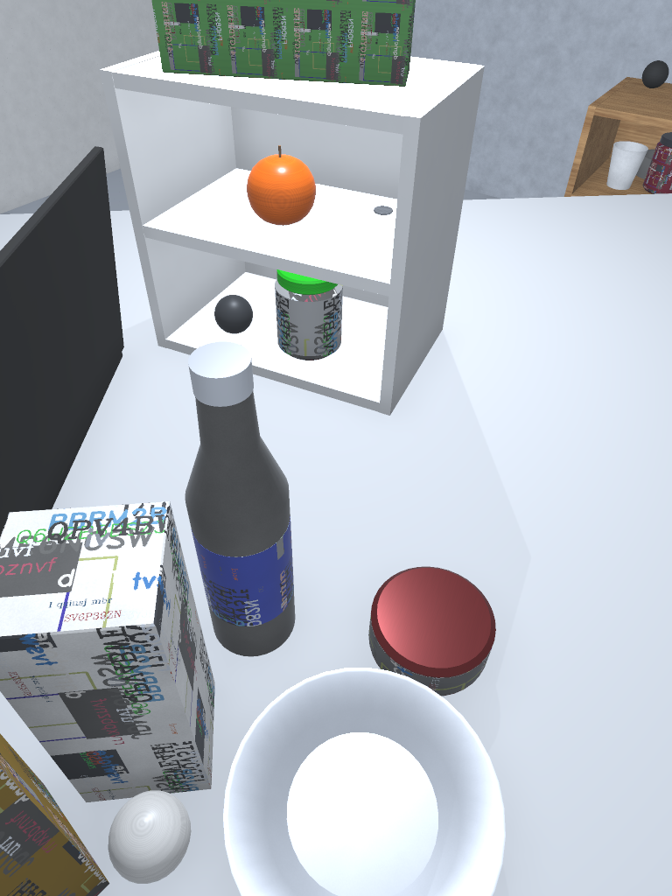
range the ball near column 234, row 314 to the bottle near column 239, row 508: 39.0 cm
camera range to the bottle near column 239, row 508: 33.4 cm
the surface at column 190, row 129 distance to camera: 62.8 cm
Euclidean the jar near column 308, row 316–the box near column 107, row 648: 43.7 cm
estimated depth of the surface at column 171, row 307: 68.8 cm
